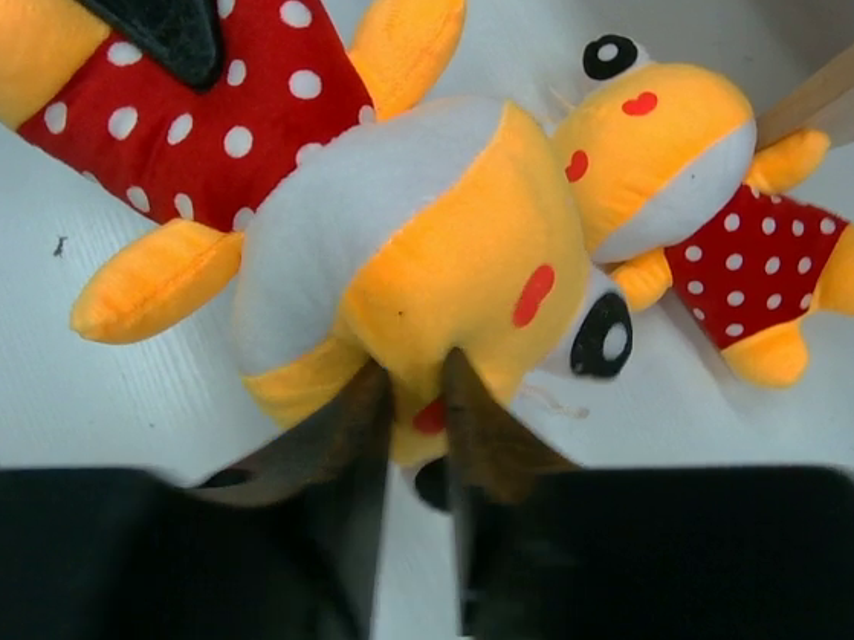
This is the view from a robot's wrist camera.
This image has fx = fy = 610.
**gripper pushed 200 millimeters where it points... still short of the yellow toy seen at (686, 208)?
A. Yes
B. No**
B. No

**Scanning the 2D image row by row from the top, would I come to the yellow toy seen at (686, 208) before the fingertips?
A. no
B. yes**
B. yes

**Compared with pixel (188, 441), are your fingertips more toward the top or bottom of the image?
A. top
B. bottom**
A. top

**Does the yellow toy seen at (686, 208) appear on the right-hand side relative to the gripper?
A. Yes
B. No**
A. Yes

